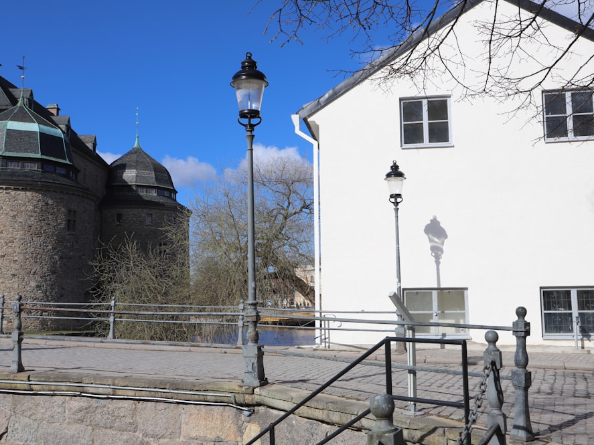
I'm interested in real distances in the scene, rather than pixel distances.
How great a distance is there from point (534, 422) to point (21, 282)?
1384 inches

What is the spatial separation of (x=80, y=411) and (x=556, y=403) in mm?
6374

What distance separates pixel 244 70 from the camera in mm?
7893

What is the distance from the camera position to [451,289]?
1318 cm

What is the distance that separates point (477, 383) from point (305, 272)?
63.7 ft

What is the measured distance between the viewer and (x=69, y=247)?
3806 centimetres

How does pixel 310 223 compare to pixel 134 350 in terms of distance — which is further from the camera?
pixel 310 223

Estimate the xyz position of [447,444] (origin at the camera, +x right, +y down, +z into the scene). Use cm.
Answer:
(129, 190, 514)

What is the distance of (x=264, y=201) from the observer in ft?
91.4

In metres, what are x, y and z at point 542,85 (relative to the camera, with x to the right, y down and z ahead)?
(5.37, -2.98, 13.14)

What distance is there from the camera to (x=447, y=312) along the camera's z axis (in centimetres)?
1317

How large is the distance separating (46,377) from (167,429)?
2115 mm

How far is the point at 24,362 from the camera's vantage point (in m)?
10.8

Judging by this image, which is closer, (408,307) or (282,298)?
(408,307)

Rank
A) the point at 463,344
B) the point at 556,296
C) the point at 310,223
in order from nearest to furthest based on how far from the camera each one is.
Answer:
the point at 463,344, the point at 556,296, the point at 310,223

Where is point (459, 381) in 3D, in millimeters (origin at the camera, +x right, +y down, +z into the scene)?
(2225, 2170, 8240)

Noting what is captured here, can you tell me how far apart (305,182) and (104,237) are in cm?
2051

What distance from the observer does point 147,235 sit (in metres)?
47.6

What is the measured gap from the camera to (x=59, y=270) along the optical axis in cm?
3715

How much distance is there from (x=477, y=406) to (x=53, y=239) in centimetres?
3633

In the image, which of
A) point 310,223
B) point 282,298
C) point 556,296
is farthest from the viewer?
point 310,223

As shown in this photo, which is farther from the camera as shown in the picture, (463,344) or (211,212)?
(211,212)

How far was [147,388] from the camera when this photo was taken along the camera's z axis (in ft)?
26.6
